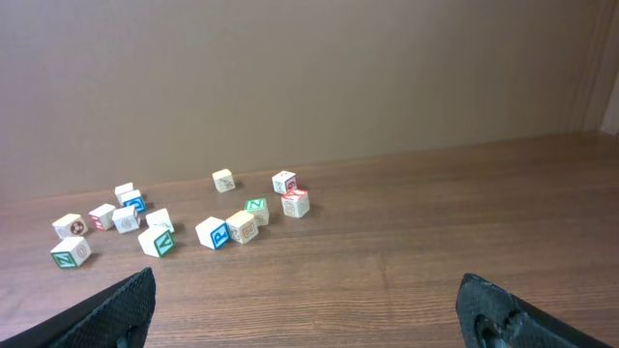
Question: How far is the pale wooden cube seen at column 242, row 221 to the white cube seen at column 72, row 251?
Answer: 9 inches

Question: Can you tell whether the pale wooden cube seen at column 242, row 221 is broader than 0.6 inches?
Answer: yes

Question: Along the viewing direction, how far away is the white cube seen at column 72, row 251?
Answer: 17 inches

